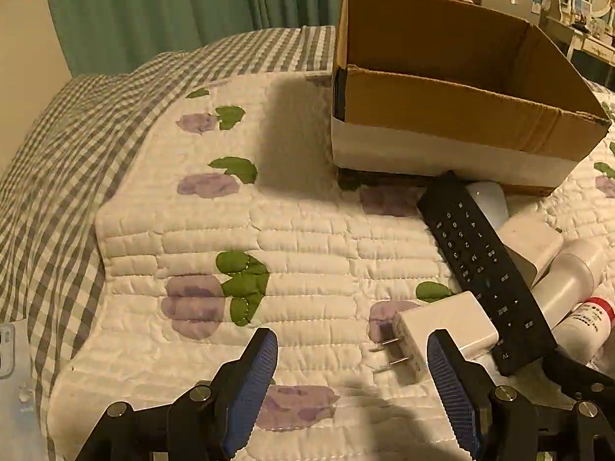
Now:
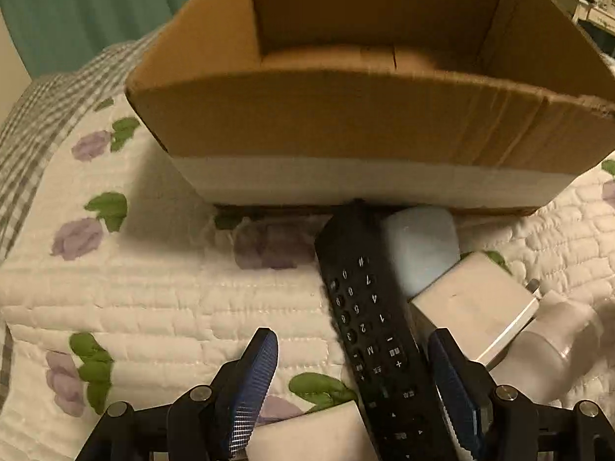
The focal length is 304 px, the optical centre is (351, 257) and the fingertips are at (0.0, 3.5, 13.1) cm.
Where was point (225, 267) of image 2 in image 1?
[358, 212]
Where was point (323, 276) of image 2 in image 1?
[427, 223]
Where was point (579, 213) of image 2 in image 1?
[580, 195]
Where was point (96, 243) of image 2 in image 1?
[233, 189]
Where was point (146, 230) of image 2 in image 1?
[282, 184]
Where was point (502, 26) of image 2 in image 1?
[523, 64]
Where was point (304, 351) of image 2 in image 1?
[423, 268]
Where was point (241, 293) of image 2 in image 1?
[377, 227]
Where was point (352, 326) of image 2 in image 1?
[458, 247]
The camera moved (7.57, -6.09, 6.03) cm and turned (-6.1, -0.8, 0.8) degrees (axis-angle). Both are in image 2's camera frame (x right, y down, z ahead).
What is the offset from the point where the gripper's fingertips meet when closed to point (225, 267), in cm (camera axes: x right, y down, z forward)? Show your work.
In image 1: (358, 212)
Lens distortion: small
With the camera's turn undone = (358, 212) rotated by (6.1, 0.8, -0.8) degrees = (362, 178)
Parallax in x = 362 − 225 = 137 px
Pixels from centre = 362 − 351 = 11 px
Depth = (focal length × move right − pixels from centre × move ahead) / parallax = (304 × 7.57 − 11 × 6.03) / 137 = (2301.28 − 66.33) / 137 = 2234.95 / 137 = 16.3 cm
Right of the camera ≈ -7.2 cm
Down from the camera ≈ 0.5 cm
From the fingertips = (right, down, depth) − fingertips = (-7.2, 0.5, 16.3) − (0.0, 3.5, 13.1) = (-7.2, -3.0, 3.2) cm
Between the fingers? no
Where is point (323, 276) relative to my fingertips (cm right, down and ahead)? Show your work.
In image 1: (427, 223)
Lens distortion: small
With the camera's turn undone = (427, 223) rotated by (6.1, 0.8, -0.8) degrees = (432, 188)
Parallax in x = 432 − 323 = 109 px
Pixels from centre = 432 − 351 = 81 px
Depth = (focal length × move right − pixels from centre × move ahead) / parallax = (304 × 7.57 − 81 × 6.03) / 109 = (2301.28 − 488.43) / 109 = 1812.85 / 109 = 16.6 cm
Right of the camera = (x − centre x) × depth / focal length = (323 − 351) × 16.6 / 304 = -1.5 cm
Down from the camera = (y − centre y) × depth / focal length = (276 − 257) × 16.6 / 304 = 1.0 cm
From the fingertips = (right, down, depth) − fingertips = (-1.5, 1.0, 16.6) − (0.0, 3.5, 13.1) = (-1.5, -2.5, 3.5) cm
Between the fingers? no
